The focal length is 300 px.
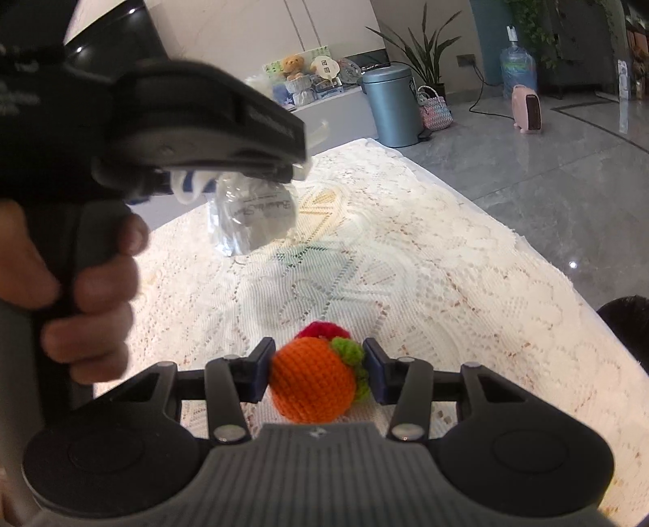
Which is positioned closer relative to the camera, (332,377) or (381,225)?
(332,377)

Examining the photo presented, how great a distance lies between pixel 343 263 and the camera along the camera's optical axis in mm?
234

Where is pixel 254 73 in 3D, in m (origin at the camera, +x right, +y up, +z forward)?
(-0.364, 1.088, 1.369)

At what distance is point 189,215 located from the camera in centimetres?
42.3

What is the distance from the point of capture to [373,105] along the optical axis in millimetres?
1287

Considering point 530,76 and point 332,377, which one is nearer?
point 332,377

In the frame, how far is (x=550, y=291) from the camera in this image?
153 mm

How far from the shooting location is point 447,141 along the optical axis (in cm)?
127.7

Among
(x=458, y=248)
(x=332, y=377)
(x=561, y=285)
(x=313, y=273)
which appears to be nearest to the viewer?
(x=332, y=377)

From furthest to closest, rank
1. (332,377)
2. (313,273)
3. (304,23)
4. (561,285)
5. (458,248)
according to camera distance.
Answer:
(304,23), (313,273), (458,248), (561,285), (332,377)

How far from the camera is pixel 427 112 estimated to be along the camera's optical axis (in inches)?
52.47

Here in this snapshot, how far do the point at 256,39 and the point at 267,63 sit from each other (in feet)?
0.52

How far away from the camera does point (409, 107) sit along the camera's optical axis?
1.23m

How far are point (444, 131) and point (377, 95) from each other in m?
0.42

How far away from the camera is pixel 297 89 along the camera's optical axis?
1.37 metres

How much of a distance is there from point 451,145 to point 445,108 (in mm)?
302

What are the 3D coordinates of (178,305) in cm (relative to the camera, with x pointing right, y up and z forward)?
(-13.5, -3.0, 26.3)

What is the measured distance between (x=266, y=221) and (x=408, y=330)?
10.4cm

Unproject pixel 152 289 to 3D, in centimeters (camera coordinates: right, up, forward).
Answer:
(-18.7, -1.8, 30.0)

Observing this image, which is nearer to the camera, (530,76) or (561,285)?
(561,285)

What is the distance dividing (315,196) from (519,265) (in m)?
0.22

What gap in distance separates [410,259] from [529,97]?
4.729 feet

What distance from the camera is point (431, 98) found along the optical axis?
131.5 centimetres
